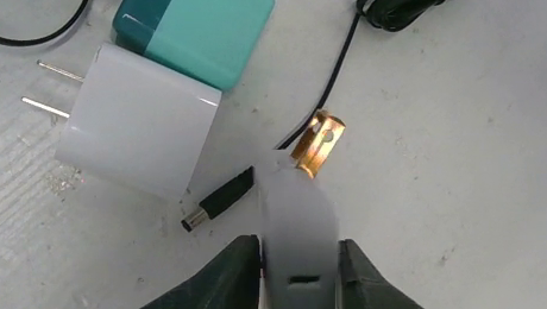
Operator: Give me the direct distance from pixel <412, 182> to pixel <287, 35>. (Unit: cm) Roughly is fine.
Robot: 9 cm
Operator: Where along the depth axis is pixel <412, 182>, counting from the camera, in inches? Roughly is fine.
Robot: 9 in
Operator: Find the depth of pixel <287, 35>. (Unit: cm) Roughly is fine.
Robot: 22 cm
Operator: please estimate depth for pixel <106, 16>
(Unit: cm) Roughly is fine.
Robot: 19 cm
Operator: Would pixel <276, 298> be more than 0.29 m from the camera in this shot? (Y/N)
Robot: N
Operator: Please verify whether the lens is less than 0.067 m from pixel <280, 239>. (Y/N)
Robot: N
